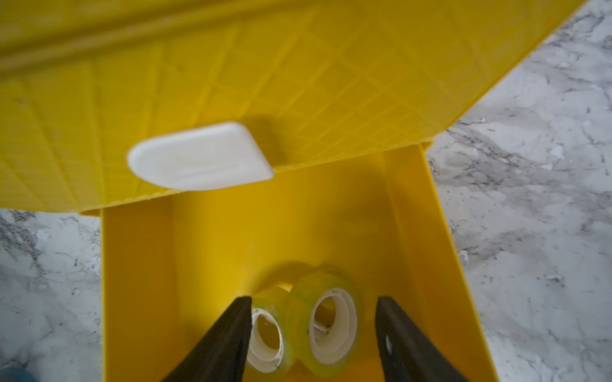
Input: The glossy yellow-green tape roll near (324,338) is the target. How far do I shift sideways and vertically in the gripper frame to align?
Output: right by 0.9cm / down by 4.7cm
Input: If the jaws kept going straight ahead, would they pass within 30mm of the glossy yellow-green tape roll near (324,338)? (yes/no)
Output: no
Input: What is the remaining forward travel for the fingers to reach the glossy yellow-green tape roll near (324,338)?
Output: roughly 1.7cm
